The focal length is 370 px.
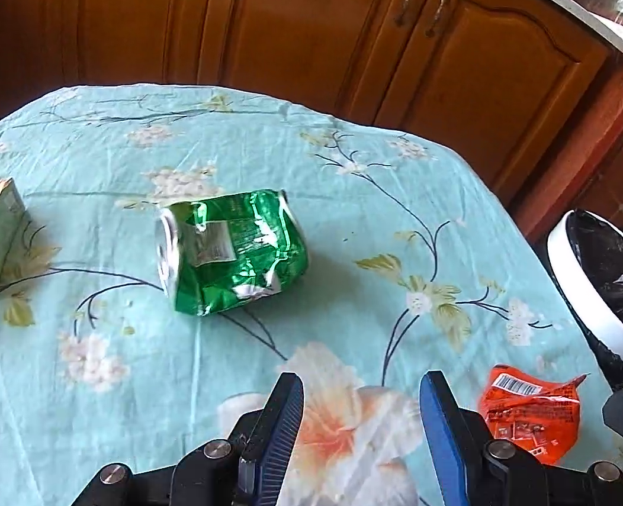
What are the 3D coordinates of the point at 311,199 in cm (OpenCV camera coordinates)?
(-0.1, -4.2, 28.2)

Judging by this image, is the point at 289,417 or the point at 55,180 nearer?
the point at 289,417

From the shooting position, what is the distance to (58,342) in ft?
0.532

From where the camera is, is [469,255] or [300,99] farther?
[300,99]

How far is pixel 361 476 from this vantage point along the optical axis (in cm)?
15.1

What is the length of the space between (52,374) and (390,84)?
0.829 metres

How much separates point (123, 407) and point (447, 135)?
2.923 ft

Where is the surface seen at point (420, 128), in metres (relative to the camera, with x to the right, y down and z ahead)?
(0.259, -0.314, 0.840)

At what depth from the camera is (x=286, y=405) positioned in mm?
99

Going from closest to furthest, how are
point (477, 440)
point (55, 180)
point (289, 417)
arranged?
point (477, 440), point (289, 417), point (55, 180)

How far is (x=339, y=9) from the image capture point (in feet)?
2.154

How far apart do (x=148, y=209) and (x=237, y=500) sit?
0.219 m

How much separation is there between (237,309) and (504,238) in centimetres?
24.8

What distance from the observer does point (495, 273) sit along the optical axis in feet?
0.896

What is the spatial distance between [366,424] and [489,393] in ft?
0.247

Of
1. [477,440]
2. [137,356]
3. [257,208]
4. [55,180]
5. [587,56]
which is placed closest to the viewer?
[477,440]

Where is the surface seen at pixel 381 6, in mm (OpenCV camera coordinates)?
(127, -527, 636)

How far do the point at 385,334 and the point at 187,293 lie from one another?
116 millimetres

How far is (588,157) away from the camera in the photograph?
67.8 cm

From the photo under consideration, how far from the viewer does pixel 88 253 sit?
0.671ft

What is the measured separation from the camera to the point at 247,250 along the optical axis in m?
0.199

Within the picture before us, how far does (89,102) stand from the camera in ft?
1.422

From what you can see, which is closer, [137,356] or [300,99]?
[137,356]
